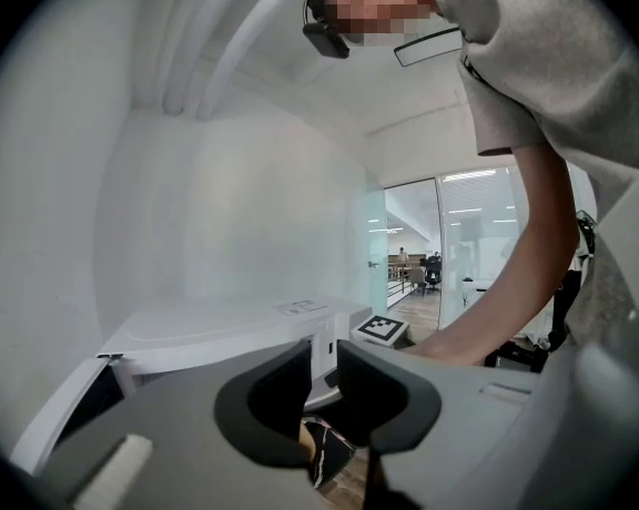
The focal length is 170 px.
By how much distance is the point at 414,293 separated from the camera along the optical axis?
308.7 centimetres

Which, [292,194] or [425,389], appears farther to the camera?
[292,194]

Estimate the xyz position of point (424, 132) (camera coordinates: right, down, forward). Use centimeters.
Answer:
(140.0, -167.0, 173.9)

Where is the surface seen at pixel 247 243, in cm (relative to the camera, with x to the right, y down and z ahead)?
(-46.4, -7.6, 104.3)

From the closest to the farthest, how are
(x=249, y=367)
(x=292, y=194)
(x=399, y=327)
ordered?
(x=249, y=367) < (x=399, y=327) < (x=292, y=194)

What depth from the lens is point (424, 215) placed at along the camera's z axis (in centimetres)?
252.7

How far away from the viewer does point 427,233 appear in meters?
2.597

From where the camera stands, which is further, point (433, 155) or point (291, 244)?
point (433, 155)

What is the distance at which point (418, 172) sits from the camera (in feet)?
6.592

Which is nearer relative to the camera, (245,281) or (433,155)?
(245,281)

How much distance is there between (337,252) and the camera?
161.3 cm

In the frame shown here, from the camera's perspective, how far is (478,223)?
170.3 cm

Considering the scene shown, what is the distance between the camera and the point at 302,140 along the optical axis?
49.42 inches

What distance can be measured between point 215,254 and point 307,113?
1422 millimetres

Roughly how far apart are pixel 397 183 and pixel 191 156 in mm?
2407

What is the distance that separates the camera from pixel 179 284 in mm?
790

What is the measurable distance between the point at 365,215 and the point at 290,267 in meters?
1.139

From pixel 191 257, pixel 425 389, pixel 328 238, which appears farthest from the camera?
pixel 328 238

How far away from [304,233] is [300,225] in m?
0.073

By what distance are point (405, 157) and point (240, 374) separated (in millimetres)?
2710

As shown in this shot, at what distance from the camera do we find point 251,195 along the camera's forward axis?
103.4cm

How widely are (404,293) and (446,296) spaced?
1187mm

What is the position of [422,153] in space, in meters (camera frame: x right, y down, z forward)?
(1.397, -1.406, 1.877)
